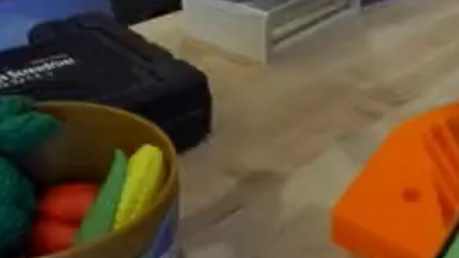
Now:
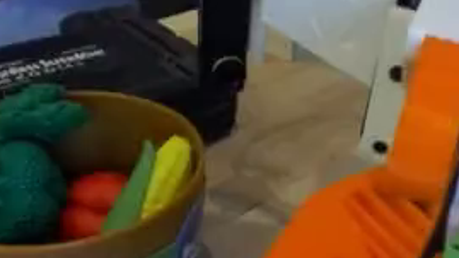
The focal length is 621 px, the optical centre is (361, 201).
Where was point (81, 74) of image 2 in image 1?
[50, 84]
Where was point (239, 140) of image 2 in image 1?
[214, 146]
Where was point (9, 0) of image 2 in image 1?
out of view
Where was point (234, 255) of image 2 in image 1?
out of view
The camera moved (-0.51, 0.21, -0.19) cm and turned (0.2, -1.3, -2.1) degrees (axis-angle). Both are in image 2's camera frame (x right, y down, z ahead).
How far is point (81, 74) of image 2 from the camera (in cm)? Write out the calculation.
Match in image 1: (50, 84)
Lens distortion: small
With the camera's turn undone = (50, 84) rotated by (-0.2, 1.3, 2.1) degrees = (72, 77)
Shift in x = 72 - 81 = -9 px, too small to triangulate
Depth: about 45.3 cm
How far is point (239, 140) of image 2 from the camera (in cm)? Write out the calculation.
Match in image 1: (214, 146)
Lens distortion: small
With the camera's turn undone = (214, 146) rotated by (-0.2, 1.3, 2.1) degrees = (231, 143)
Shift in x = 231 - 239 = -8 px, too small to triangulate
Depth: about 51.5 cm
